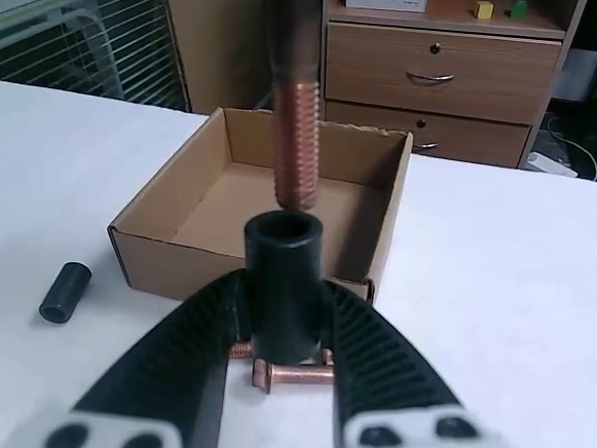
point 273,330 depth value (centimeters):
12.9
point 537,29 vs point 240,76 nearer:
point 537,29
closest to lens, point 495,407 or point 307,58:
point 307,58
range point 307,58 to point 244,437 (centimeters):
18.6
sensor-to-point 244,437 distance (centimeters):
22.3
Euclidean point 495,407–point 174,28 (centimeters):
116.2
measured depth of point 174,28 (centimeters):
115.5
